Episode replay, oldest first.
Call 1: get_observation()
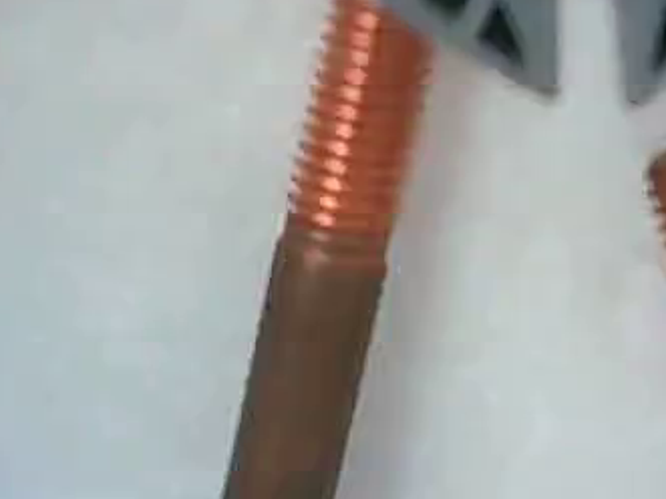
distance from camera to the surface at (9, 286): 18.1 centimeters
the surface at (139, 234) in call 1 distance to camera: 17.8 centimeters
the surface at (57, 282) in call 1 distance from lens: 17.9 centimeters
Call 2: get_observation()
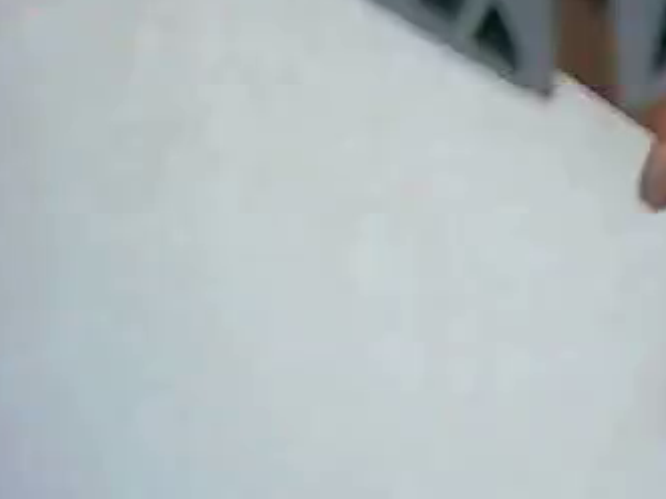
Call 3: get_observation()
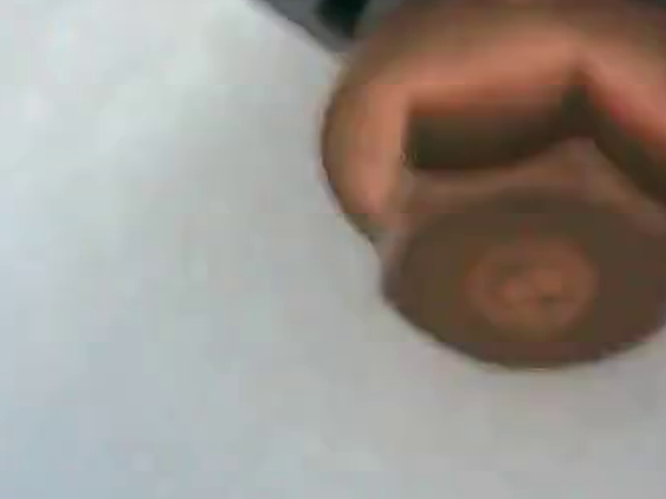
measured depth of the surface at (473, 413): 13.9 centimeters
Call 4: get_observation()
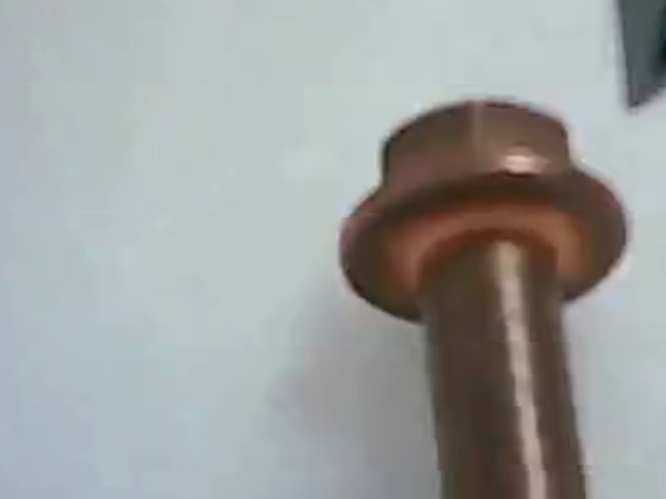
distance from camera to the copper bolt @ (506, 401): 9.3 centimeters
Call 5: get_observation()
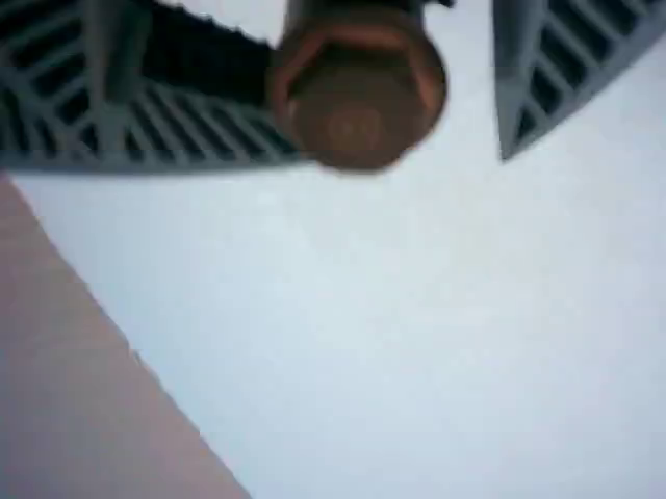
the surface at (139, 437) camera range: 19.2 centimeters
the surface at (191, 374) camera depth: 21.1 centimeters
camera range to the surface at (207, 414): 20.5 centimeters
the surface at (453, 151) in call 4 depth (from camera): 8.5 centimeters
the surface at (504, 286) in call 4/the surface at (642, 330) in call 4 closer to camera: the surface at (504, 286) in call 4
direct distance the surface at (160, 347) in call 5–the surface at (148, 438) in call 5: 3.8 centimeters
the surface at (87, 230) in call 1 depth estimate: 17.9 centimeters
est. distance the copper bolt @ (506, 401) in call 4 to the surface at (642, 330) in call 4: 8.9 centimeters
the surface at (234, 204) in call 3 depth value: 12.4 centimeters
